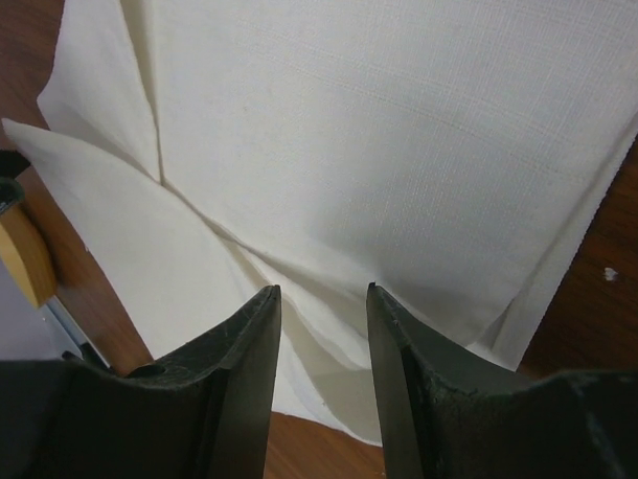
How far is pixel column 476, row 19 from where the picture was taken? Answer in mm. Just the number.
102
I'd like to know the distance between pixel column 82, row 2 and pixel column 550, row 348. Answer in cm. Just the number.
27.6
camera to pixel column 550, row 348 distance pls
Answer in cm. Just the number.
12.3
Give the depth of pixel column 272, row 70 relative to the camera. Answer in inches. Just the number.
6.1
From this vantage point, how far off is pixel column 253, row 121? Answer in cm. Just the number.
17.2
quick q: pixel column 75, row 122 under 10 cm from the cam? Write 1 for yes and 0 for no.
0
